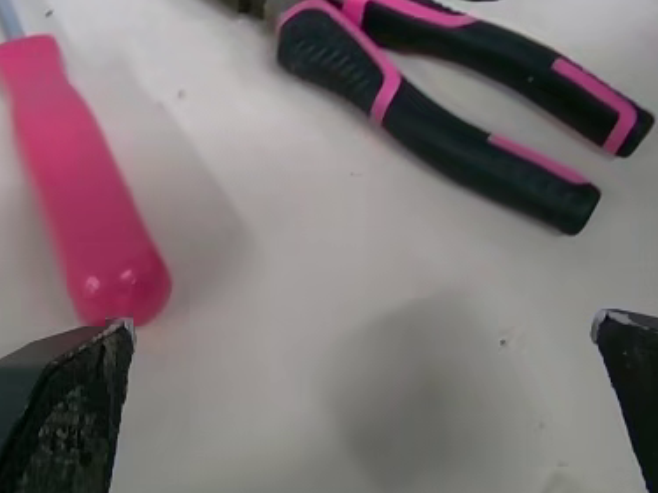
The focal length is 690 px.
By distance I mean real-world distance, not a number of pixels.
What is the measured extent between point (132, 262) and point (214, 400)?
0.105 ft

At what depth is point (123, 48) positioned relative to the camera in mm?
189

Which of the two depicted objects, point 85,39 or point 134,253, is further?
point 85,39

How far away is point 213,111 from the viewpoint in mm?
180

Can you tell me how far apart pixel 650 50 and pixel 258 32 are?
0.122 meters

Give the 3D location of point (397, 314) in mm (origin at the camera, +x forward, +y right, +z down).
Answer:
(153, 15, 16)

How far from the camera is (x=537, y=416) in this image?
0.474 feet

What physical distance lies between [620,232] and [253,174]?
9.4 centimetres

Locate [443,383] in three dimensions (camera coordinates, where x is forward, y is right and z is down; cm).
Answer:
(14.6, 2.4, 2.9)

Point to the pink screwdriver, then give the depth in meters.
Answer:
(76, 172), 0.146 meters

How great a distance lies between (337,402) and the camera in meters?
0.140

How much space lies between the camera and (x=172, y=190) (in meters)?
0.165

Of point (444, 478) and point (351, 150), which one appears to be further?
point (351, 150)

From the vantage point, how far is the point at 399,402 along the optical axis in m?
0.142

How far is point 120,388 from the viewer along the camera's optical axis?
0.317 feet

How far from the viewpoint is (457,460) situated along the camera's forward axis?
0.450ft

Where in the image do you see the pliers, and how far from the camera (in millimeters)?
[464, 35], 196 millimeters

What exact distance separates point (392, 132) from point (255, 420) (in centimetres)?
8.4

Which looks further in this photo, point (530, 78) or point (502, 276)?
point (530, 78)
